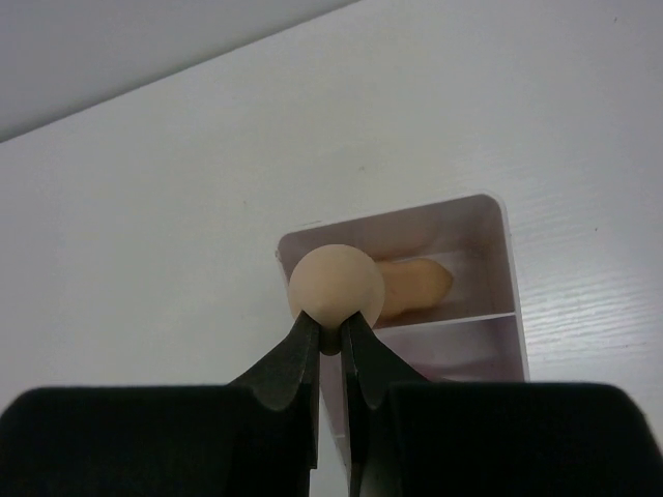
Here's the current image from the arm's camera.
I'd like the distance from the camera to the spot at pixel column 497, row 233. ~16.9 centimeters
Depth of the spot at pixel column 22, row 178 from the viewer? ~41.8 centimeters
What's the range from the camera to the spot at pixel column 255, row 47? ~35.0 centimeters
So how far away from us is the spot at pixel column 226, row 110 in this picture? ~35.2 centimeters
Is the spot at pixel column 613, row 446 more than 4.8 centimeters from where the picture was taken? No
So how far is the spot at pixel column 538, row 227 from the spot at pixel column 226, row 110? ~26.7 centimeters
